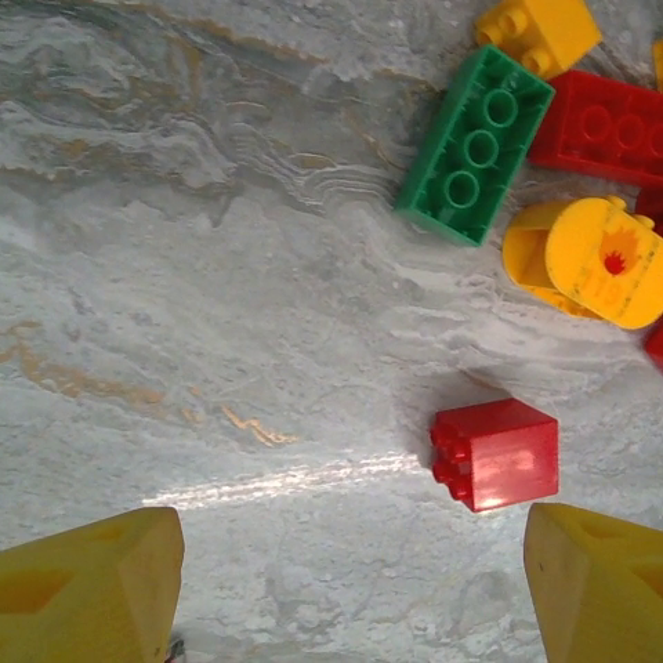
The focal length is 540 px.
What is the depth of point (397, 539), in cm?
23.8
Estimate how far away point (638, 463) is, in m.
0.266
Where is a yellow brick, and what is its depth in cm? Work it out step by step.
Location: (547, 35)
Edge pixels: (477, 39), (600, 39)
Apparent span = 600 − 477 = 123 px
Real span ≈ 4.4 cm
Distance = focal length × real span ÷ apparent span = 540 × 4.4 ÷ 123 = 19.3 cm
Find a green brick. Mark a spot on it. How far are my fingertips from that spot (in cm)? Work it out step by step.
Where the fingertips would meet: pixel (351, 536), depth ≈ 9.3 cm
Green brick: pixel (477, 144), depth ≈ 19.9 cm
Forward = object depth − fingertip depth = 19.9 − 9.3 = 10.6 cm
Right of the fingertips ≈ 4.8 cm
Down from the fingertips ≈ -10.4 cm
Distance = √(forward² + right² + down²) = √(10.6² + 4.8² + (-10.4)²) = 15.6 cm
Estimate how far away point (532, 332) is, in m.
0.237
